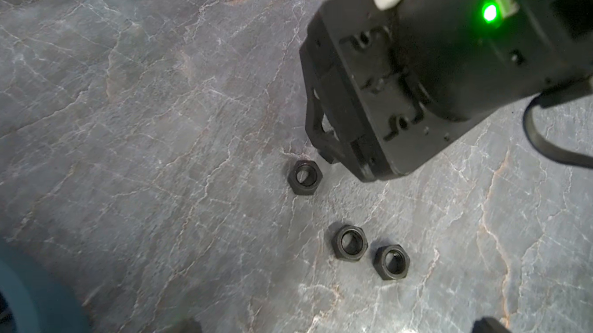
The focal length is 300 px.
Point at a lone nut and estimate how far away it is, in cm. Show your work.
Location: (303, 177)
Edges: (295, 193), (314, 161)
Apparent size = √((314 − 295)² + (193 − 161)²) = 37 px
Actual size ≈ 2.4 cm
Distance = focal length × actual size ÷ apparent size = 300 × 2.4 ÷ 37 = 19.5 cm
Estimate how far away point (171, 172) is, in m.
0.190
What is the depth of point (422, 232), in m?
0.221
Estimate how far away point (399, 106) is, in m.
0.110
